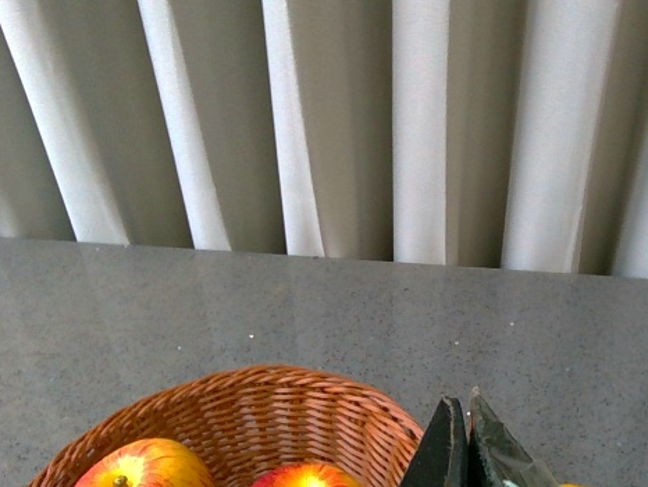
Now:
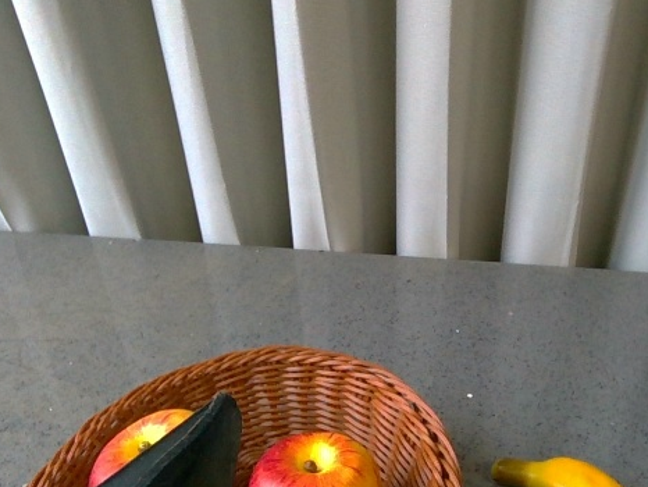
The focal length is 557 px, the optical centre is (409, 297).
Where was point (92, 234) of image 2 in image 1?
[79, 240]
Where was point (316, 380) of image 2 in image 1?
[307, 402]
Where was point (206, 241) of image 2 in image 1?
[197, 247]
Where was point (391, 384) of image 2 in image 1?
[386, 408]
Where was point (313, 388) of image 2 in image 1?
[304, 411]
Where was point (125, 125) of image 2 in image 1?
[111, 128]
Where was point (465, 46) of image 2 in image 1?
[464, 45]
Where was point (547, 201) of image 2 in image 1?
[549, 205]
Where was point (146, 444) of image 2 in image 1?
[122, 479]
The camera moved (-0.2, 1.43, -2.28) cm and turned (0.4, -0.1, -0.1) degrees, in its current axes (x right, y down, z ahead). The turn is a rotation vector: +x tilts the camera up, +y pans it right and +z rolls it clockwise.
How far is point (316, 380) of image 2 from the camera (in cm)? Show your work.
Match in image 1: (307, 402)
Lens distortion: small
With the camera's turn undone = (307, 402) rotated by (-0.4, 0.1, 0.1) degrees = (308, 406)
Parallax in y = 406 - 380 = 26 px
Pixels from centre = 406 - 297 = 109 px
Depth = (focal length * move down - pixels from centre * move ahead) / parallax = (557 * 1.43 - 109 * (-2.28)) / 26 = (796.51 - (-248.52)) / 26 = 1045.03 / 26 = 40.2 cm
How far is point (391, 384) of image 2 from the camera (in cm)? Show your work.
Match in image 1: (386, 408)
Lens distortion: small
With the camera's turn undone = (386, 408) rotated by (-0.4, 0.1, 0.1) degrees = (387, 412)
Parallax in y = 412 - 384 = 28 px
Pixels from centre = 412 - 297 = 115 px
Depth = (focal length * move down - pixels from centre * move ahead) / parallax = (557 * 1.43 - 115 * (-2.28)) / 28 = (796.51 - (-262.2)) / 28 = 1058.71 / 28 = 37.8 cm
